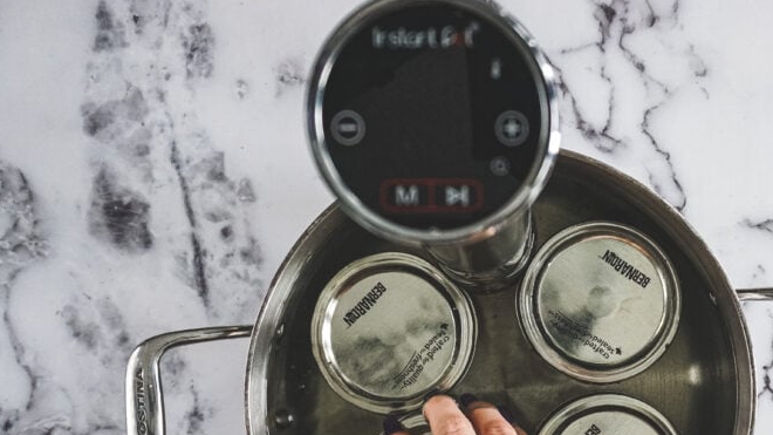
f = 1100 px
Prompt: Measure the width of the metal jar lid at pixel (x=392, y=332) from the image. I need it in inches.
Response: 3.0 in

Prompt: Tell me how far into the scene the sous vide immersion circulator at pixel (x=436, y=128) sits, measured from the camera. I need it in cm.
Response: 39.2 cm

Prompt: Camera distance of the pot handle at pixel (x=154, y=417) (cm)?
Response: 50.0 cm

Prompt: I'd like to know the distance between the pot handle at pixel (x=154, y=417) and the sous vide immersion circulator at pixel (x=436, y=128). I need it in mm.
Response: 208 mm

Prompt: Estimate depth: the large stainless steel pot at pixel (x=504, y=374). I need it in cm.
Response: 50.9 cm

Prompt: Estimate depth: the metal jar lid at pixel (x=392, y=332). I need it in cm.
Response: 50.3 cm

